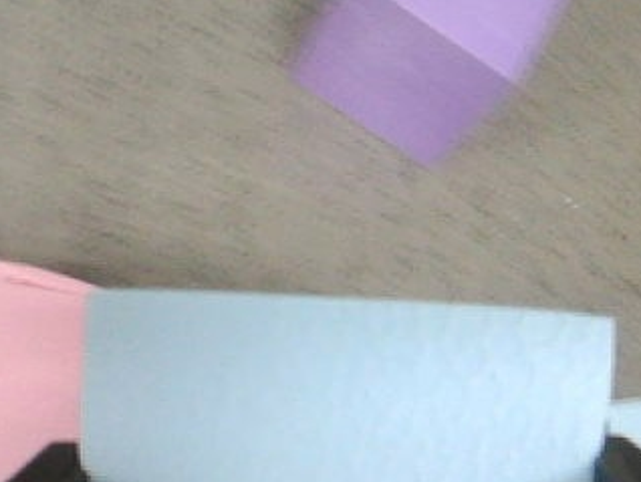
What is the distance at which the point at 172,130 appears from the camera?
31.3cm

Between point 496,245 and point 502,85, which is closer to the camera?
point 502,85

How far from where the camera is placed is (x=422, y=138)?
326mm

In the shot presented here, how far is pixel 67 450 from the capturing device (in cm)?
10.9

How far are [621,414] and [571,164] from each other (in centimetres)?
13.0

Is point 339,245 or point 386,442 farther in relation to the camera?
point 339,245

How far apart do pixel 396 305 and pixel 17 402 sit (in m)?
0.127

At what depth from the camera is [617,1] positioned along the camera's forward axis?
0.400 meters

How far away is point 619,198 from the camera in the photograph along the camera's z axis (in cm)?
36.2

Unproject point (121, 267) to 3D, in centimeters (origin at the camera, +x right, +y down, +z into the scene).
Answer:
(-5.8, 0.8, 28.9)

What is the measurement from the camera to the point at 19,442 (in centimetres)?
20.5

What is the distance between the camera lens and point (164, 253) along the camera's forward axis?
29.5 cm

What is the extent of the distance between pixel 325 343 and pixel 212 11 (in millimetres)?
247

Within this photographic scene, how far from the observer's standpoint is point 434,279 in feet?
1.058

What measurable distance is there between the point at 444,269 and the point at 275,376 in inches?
8.82

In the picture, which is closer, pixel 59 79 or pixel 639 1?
pixel 59 79

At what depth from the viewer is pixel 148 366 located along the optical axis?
10.7 cm

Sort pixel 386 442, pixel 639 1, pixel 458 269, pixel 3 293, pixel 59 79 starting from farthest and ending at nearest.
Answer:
pixel 639 1, pixel 458 269, pixel 59 79, pixel 3 293, pixel 386 442

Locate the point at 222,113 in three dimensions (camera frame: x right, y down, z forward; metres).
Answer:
(-0.032, -0.041, 0.321)

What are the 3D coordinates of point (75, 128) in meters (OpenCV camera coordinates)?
(-0.074, -0.034, 0.302)

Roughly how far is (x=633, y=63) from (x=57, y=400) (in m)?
0.274

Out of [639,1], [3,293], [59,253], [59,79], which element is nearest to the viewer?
[3,293]

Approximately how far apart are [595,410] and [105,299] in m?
0.055
